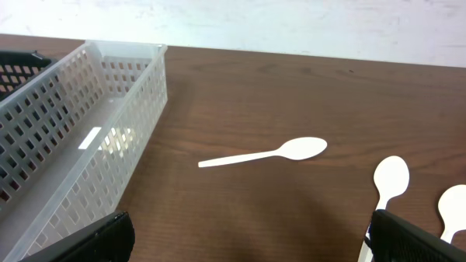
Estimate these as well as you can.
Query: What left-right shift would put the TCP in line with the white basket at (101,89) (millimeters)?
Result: Left: 227 mm
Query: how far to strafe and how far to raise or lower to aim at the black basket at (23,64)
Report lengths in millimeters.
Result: Left: 294 mm and up: 23 mm
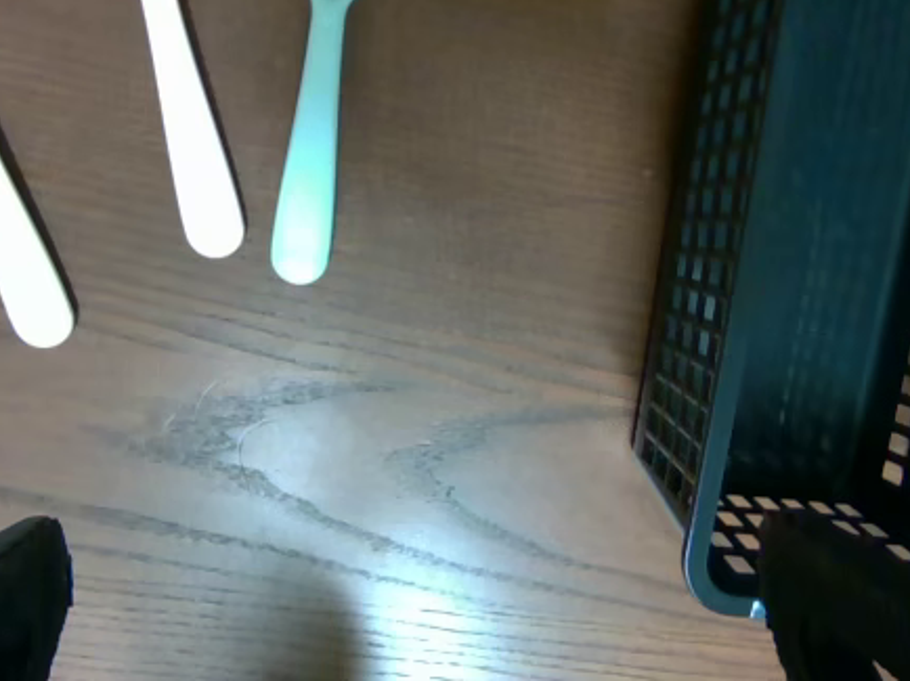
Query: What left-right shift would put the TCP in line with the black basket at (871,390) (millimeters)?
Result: Right: 189 mm
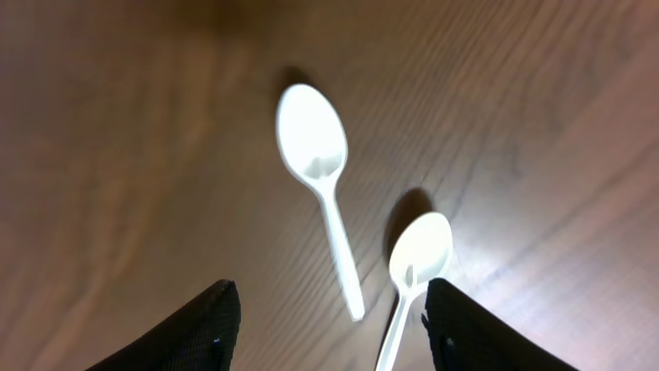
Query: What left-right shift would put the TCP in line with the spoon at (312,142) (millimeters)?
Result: Left: 9 mm
